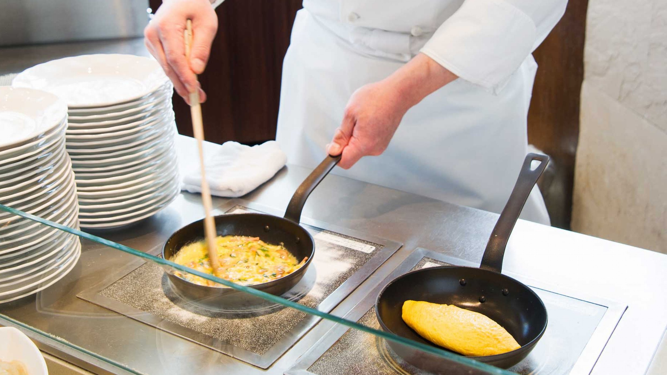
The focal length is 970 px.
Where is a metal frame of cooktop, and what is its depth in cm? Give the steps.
Position in the image: (221, 344)
Edge pixels: (77, 296), (402, 245)
Span in the image = sqrt((402 - 77)**2 + (296 - 245)**2) = 329 px
Real span ~ 36.2 cm
Depth = focal length * real span / span in the image = 970 * 36.2 / 329 = 106.7 cm
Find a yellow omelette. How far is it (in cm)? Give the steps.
Position in the image: (238, 261)
Edge pixels: (170, 259), (305, 261)
Span in the image = sqrt((305 - 170)**2 + (261 - 259)**2) = 135 px
Real span ~ 17.1 cm
Depth = focal length * real span / span in the image = 970 * 17.1 / 135 = 122.9 cm
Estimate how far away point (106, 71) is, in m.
1.479
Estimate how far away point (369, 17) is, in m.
1.597
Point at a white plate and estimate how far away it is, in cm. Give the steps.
Position in the image: (96, 79)
Edge pixels: (12, 82), (167, 78)
Span in the image = sqrt((167 - 12)**2 + (82 - 78)**2) = 155 px
Real span ~ 23.2 cm
Depth = focal length * real span / span in the image = 970 * 23.2 / 155 = 145.2 cm
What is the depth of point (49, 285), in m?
1.134
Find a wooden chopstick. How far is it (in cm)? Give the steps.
Position in the image: (204, 183)
Edge pixels: (188, 19), (216, 275)
Span in the image = sqrt((216 - 188)**2 + (275 - 19)**2) = 258 px
Real span ~ 32.7 cm
Depth = focal length * real span / span in the image = 970 * 32.7 / 258 = 122.9 cm
